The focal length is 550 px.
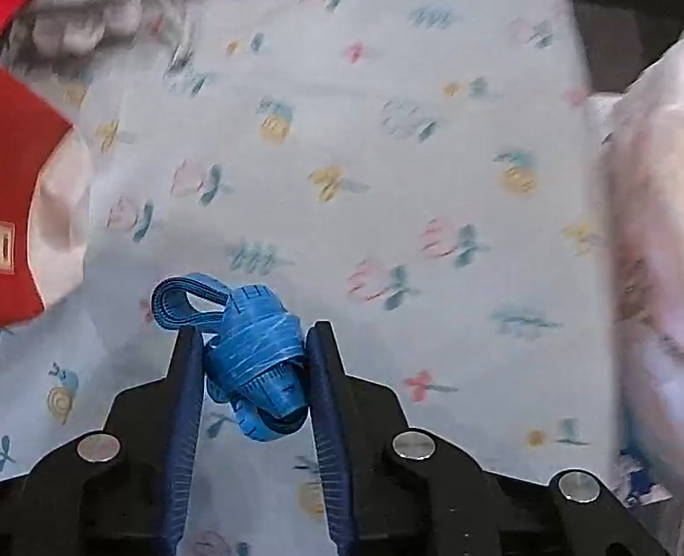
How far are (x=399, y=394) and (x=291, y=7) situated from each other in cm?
17.4

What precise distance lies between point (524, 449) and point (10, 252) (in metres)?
0.172

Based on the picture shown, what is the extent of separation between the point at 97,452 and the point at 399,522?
0.148 feet

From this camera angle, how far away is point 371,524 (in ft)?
0.230

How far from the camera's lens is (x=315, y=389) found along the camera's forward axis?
102 mm

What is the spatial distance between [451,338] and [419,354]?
0.012m

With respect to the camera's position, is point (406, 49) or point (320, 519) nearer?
point (320, 519)

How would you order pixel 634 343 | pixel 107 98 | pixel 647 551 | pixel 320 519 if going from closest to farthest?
pixel 647 551 → pixel 320 519 → pixel 634 343 → pixel 107 98

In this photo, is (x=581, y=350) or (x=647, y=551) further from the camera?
(x=581, y=350)

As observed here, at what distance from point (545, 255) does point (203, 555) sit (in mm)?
158

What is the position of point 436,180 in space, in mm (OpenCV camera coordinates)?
(36, -35, 201)

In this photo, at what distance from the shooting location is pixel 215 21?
0.748 feet

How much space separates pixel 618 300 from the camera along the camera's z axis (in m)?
0.198

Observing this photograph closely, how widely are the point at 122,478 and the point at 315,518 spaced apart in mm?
110

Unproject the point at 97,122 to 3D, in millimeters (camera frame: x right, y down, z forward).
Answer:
(-106, -67, 215)

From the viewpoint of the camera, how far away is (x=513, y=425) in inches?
6.89

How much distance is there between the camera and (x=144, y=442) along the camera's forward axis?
8.1cm

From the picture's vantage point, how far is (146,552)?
0.211 feet

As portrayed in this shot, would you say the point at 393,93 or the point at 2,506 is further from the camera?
the point at 393,93

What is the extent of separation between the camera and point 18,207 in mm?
133

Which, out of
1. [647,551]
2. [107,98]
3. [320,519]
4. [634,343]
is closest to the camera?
[647,551]

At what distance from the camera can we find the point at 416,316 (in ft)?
0.615

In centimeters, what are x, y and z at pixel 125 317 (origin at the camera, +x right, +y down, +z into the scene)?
(-7.8, 1.6, 18.9)
